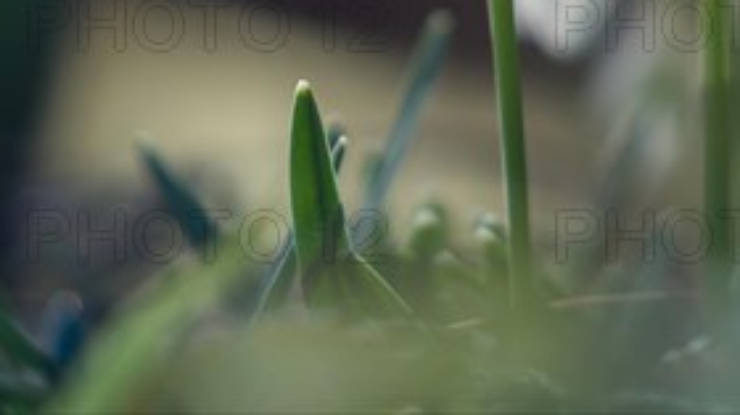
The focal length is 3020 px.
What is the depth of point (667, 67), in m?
0.41
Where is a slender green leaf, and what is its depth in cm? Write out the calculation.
Location: (315, 202)
Opposite edges: (305, 83), (323, 302)
Apparent size = sqrt((323 - 305)^2 + (302 - 83)^2) = 220 px
Real size: about 2.0 cm
Depth = focal length * real size / apparent size = 3020 * 2.0 / 220 = 27.5 cm
